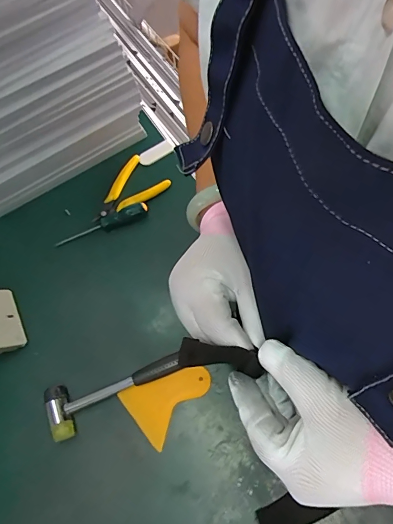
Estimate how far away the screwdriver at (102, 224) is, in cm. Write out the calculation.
Edges: (55, 244), (147, 209)
Physical span across the line of sight ≈ 14.4 cm
Span in the image = √((147 - 55)² + (244 - 209)²) = 98 px
Focal length ≈ 380 px
Distance from the camera = focal length · physical span / span in the image = 380 · 14.4 / 98 = 55.8 cm
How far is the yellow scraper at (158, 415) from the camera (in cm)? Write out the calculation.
Edges: (137, 424), (209, 372)
Physical span across the line of sight ≈ 10.8 cm
Span in the image = √((209 - 137)² + (424 - 372)²) = 89 px
Distance from the camera = focal length · physical span / span in the image = 380 · 10.8 / 89 = 46.1 cm
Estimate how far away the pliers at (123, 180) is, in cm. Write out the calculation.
Edges: (161, 155), (100, 216)
Physical span across the line of sight ≈ 13.1 cm
Span in the image = √((161 - 100)² + (216 - 155)²) = 86 px
Distance from the camera = focal length · physical span / span in the image = 380 · 13.1 / 86 = 57.9 cm
